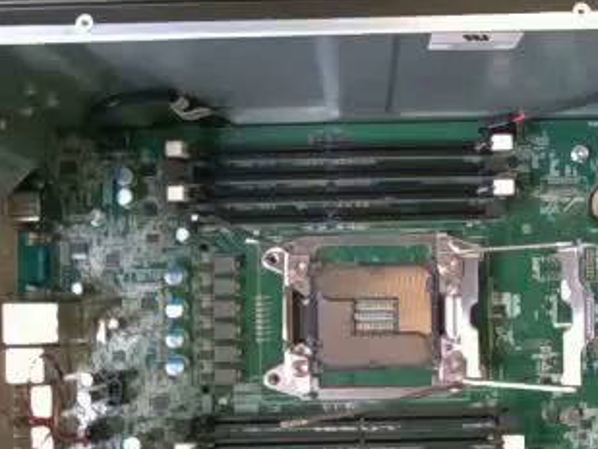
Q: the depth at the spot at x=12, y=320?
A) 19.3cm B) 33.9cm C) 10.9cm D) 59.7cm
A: B) 33.9cm
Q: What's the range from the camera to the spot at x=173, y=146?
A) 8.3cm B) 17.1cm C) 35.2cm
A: C) 35.2cm
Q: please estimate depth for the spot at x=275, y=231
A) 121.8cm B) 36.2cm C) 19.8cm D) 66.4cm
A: B) 36.2cm
